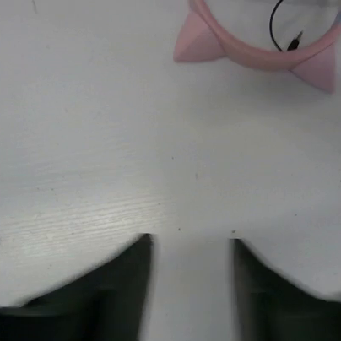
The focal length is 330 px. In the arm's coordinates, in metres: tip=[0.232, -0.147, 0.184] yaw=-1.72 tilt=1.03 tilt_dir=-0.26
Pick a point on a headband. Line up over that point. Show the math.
Headband: at (254, 55)
Spot straight below the gripper: (167, 247)
Gap right in the image ≈ 0.077 m
Gap up in the image ≈ 0.182 m
Image right, in the arm's axes = (cos(yaw), sin(yaw)) = (cos(-1.72), sin(-1.72)) = (-0.149, -0.989)
Image up, in the arm's axes = (-sin(yaw), cos(yaw)) = (0.989, -0.149)
Move = gap right × image right + gap up × image up = 0.077 × (-0.149, -0.989) + 0.182 × (0.989, -0.149) = (0.169, -0.103) m
New position = tip + move = (0.232, -0.147) + (0.169, -0.103) = (0.401, -0.250) m
Distance to move = √(0.169² + (-0.103)²) = 0.198 m
Lined up before the move (within 0.02 m)? 0.198 ≥ 0.02, so no
